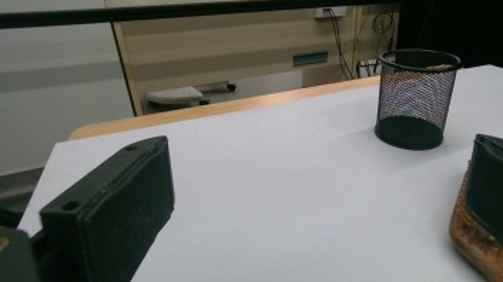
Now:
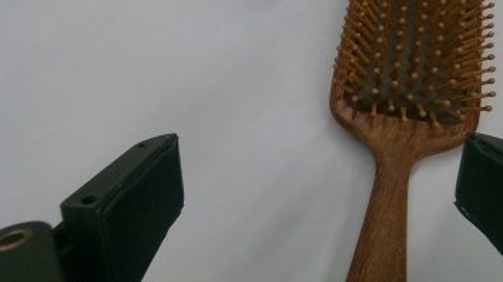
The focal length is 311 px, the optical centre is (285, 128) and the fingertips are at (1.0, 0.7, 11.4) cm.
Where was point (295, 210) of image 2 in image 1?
out of view
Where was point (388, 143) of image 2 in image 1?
out of view
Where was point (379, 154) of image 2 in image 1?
[496, 274]
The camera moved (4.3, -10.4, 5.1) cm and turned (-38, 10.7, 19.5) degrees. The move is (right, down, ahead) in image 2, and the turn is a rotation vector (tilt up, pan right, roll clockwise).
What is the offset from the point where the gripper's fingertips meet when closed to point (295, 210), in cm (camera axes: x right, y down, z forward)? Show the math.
Same point in image 1: out of view, so can't triangulate
Depth ≈ 17.1 cm
Right of the camera = (x - centre x) * depth / focal length = (295 - 285) * 17.1 / 311 = 0.5 cm
Down from the camera = (y - centre y) * depth / focal length = (210 - 128) * 17.1 / 311 = 4.5 cm
Offset = (right, down, depth) - fingertips = (0.5, 4.5, 17.1) - (1.0, 0.7, 11.4) = (-0.5, 3.8, 5.7) cm
Between the fingers? no
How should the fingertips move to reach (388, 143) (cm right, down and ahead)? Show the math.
Same point in image 1: out of view, so can't triangulate
Depth ≈ 16.4 cm
Right of the camera = (x - centre x) * depth / focal length = (388 - 285) * 16.4 / 311 = 5.4 cm
Down from the camera = (y - centre y) * depth / focal length = (143 - 128) * 16.4 / 311 = 0.8 cm
Offset = (right, down, depth) - fingertips = (5.4, 0.8, 16.4) - (1.0, 0.7, 11.4) = (4.4, 0.1, 5.0) cm
Between the fingers? no
